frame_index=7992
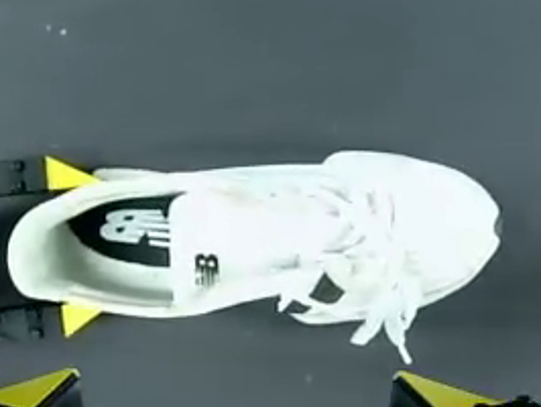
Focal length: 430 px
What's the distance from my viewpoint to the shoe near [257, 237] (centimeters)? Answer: around 20.0 centimeters
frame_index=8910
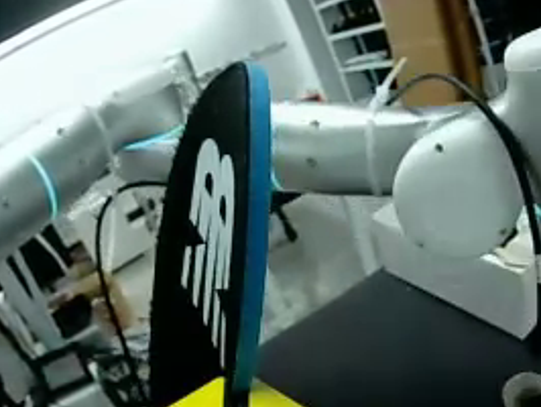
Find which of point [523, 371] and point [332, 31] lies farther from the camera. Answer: point [332, 31]
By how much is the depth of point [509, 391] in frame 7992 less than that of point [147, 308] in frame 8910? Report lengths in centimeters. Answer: 262.4 centimeters
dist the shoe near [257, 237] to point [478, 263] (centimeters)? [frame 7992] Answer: around 14.8 centimeters
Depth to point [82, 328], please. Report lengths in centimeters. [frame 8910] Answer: around 219.8 centimeters
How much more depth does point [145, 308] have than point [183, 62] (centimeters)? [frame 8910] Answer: around 132.6 centimeters
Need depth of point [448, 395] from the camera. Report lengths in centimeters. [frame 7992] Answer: around 9.2 centimeters
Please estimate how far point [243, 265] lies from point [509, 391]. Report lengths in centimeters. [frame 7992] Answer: around 28.4 centimeters
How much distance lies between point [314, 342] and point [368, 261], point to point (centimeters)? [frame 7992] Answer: around 10.9 centimeters
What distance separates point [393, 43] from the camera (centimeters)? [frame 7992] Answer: around 29.2 centimeters
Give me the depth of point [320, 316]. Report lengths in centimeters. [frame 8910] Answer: around 87.1 centimeters
